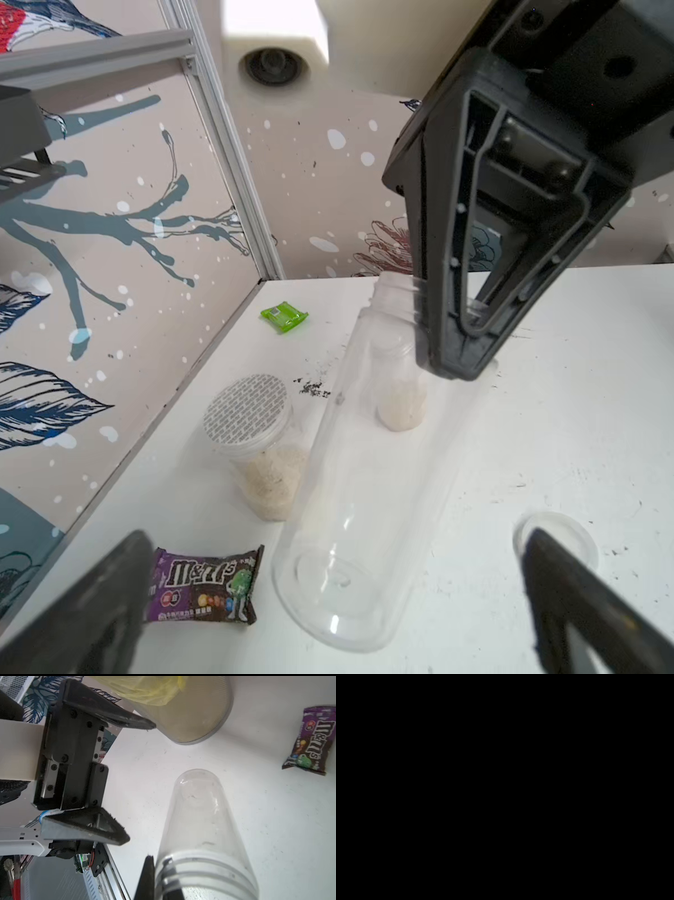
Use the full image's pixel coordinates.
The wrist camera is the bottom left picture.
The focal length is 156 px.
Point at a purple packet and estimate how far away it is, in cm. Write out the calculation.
Position in the image: (315, 739)
Endpoints: (304, 770), (330, 704)
Size in the image = √((330 - 304)² + (770 - 704)²) = 71 px
Real size ≈ 12.2 cm
Distance = focal length · real size / size in the image = 156 · 12.2 / 71 = 26.8 cm
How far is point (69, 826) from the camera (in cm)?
13.7
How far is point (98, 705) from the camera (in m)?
0.133
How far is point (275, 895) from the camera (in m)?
0.256
